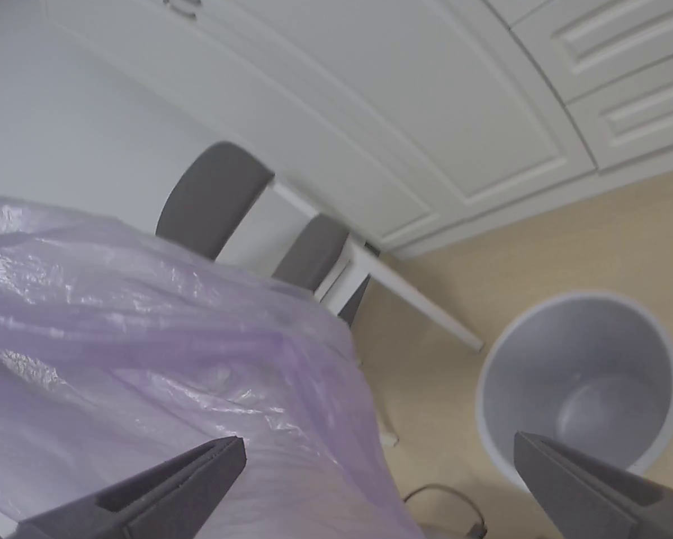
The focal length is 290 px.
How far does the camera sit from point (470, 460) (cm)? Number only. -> 46.8
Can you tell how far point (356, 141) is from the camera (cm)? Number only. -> 74.8
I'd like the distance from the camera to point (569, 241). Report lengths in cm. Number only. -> 55.3
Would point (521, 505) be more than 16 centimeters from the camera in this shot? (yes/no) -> Yes.
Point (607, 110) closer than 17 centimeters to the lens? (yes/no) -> No.
